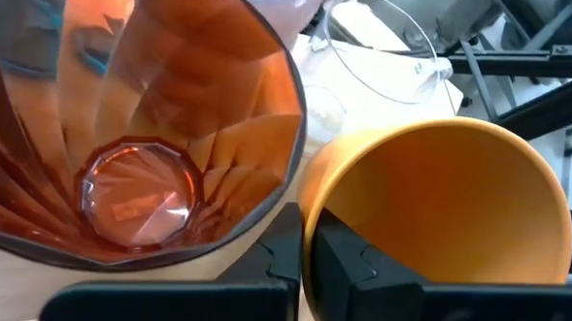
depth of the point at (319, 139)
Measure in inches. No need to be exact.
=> Looks like 9 inches.
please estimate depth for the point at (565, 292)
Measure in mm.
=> The depth is 35 millimetres.
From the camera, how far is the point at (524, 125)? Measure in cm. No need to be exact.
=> It's about 36 centimetres away.
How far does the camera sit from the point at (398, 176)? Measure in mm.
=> Maybe 140 millimetres.
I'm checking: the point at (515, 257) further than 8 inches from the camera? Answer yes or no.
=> no
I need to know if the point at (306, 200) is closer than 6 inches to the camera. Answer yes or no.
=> yes
